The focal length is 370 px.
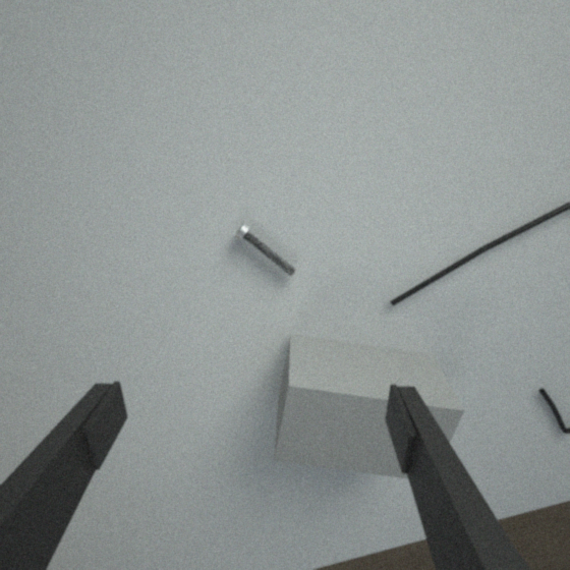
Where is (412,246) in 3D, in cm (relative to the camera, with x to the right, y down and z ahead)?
(7.8, -2.3, 22.6)

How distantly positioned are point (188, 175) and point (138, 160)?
0.095 ft

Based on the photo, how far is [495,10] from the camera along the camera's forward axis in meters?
0.176

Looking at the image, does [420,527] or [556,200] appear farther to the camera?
[420,527]

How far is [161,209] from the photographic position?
8.70 inches

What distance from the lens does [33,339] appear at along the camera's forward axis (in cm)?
26.4

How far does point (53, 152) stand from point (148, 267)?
0.269 ft

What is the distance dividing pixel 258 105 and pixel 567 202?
184 mm

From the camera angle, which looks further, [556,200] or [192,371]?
[192,371]

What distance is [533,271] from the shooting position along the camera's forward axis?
23.0 cm

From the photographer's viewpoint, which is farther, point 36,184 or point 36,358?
point 36,358

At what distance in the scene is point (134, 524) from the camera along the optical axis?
1.145 feet

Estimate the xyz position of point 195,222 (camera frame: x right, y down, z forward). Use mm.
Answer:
(-54, -38, 224)

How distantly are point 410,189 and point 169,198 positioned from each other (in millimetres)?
141

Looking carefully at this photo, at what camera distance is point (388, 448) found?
223 mm

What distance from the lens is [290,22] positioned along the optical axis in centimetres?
18.0

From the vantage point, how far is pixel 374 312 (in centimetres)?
24.6
